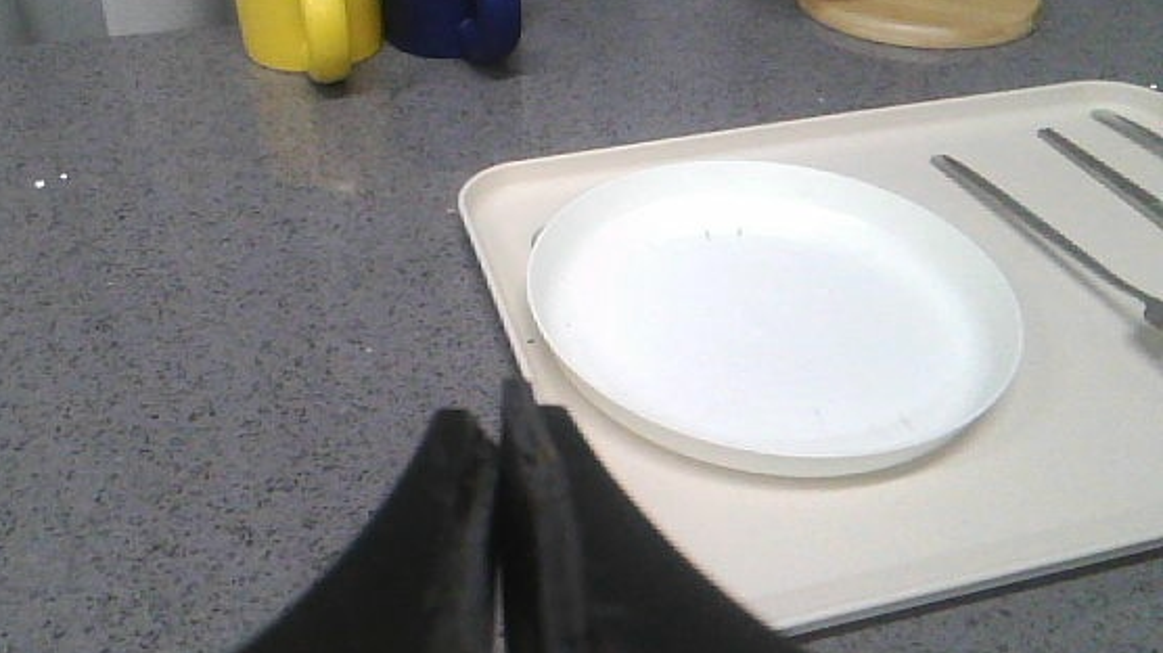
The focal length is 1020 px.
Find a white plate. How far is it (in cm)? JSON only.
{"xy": [774, 319], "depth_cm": 40.8}
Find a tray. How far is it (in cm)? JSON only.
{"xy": [1049, 486], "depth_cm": 33.9}
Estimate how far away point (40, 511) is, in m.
0.34
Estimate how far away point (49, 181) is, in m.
0.52
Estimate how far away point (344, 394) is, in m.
0.38
